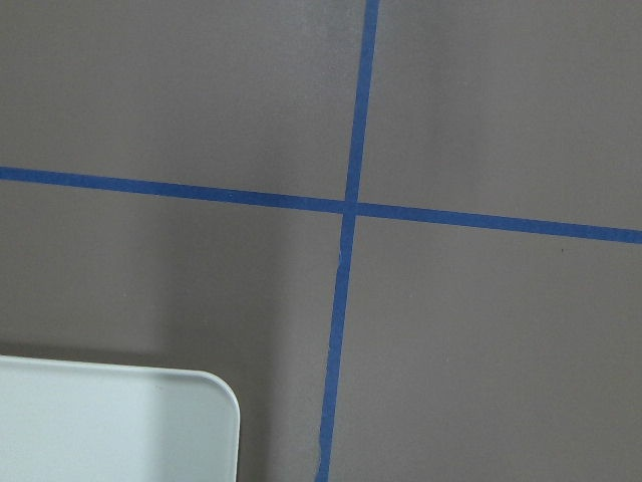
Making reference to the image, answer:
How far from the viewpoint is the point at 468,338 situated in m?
0.355

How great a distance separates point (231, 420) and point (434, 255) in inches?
7.88

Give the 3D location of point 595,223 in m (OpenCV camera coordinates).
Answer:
(0.210, -0.012, 0.354)

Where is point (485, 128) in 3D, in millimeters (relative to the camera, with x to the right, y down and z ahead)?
(126, -85, 355)

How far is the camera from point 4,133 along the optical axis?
14.15 inches

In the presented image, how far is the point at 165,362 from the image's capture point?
1.171 feet

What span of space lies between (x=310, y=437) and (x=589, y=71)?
353mm

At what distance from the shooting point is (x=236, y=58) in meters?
0.358

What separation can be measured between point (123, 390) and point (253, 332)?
10.8cm

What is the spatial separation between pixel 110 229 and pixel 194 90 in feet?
0.410

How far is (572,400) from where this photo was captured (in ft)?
1.163

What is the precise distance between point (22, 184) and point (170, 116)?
0.127m

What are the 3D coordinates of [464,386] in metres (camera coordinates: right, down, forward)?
(0.110, 0.113, 0.355)

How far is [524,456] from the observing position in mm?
355

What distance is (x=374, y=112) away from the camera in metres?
0.356

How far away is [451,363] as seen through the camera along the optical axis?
1.166 feet

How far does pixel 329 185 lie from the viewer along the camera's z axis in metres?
0.356

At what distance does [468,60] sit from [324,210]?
0.160 metres
